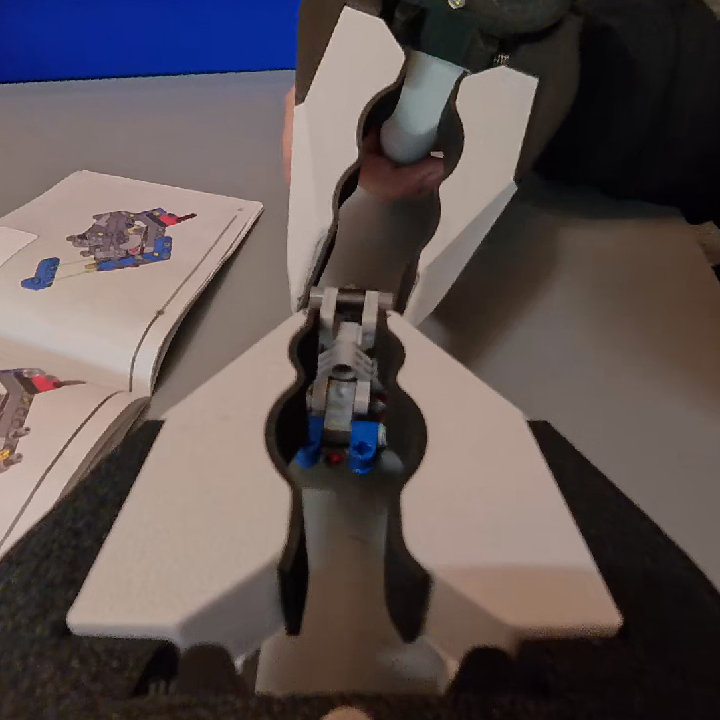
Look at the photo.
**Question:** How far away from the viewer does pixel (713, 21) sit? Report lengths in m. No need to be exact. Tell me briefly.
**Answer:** Its depth is about 0.28 meters.

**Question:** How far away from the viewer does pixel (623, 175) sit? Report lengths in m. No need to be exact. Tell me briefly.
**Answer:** Its depth is about 0.30 meters.

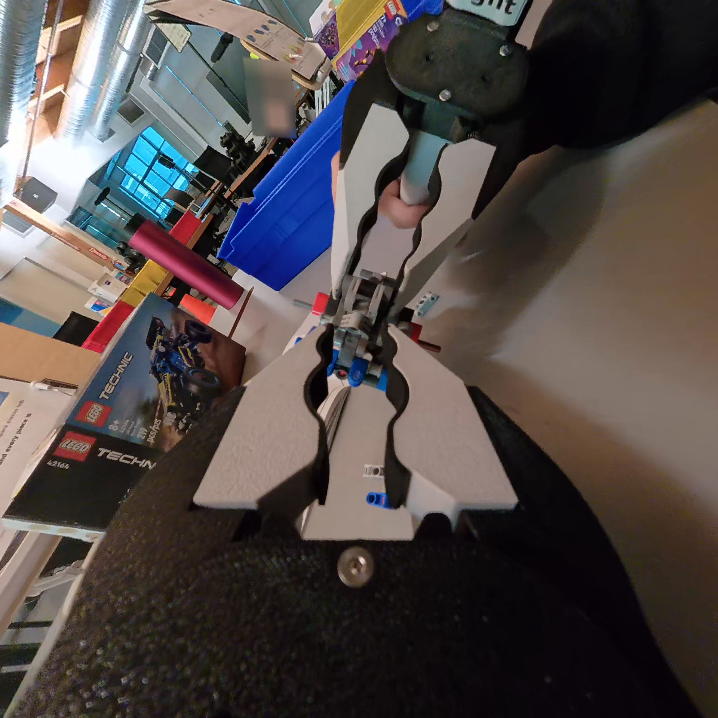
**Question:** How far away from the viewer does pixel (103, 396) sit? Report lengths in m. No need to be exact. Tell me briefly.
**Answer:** Its depth is about 0.27 meters.

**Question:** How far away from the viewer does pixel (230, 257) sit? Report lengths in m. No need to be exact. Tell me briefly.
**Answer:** Its depth is about 0.44 meters.

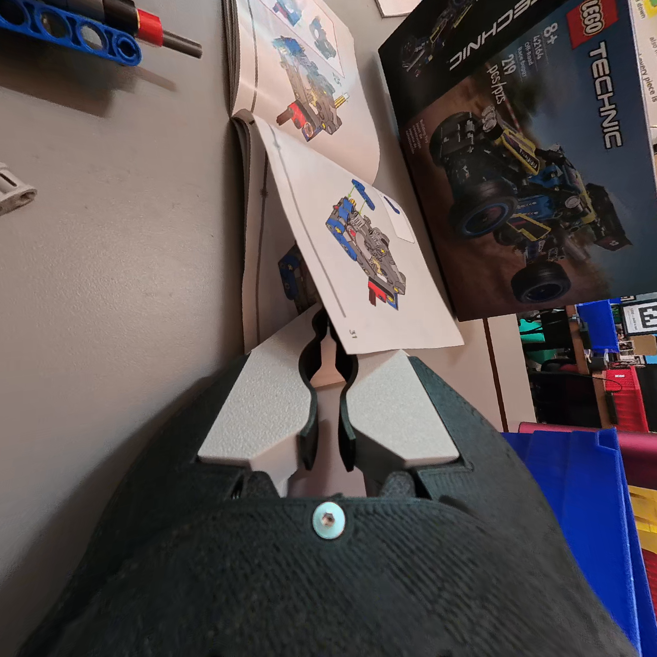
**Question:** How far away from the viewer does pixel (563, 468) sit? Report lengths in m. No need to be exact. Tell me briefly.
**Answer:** Its depth is about 0.19 meters.

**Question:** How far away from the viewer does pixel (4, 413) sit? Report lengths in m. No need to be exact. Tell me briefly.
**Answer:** Its depth is about 0.07 meters.

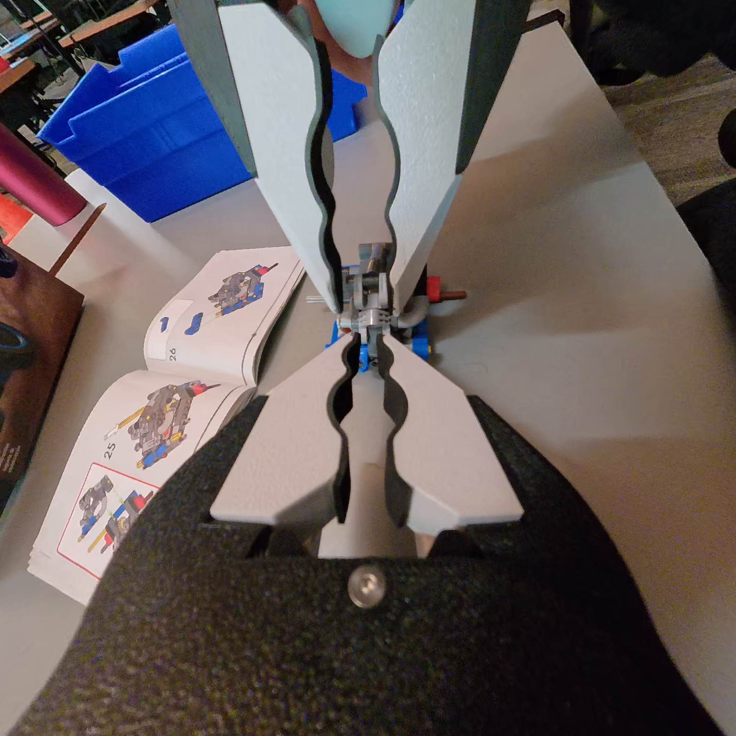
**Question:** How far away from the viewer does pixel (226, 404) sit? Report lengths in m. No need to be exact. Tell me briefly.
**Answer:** Its depth is about 0.19 meters.

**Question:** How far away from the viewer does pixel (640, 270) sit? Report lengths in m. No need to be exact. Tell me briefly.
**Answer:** Its depth is about 0.17 meters.

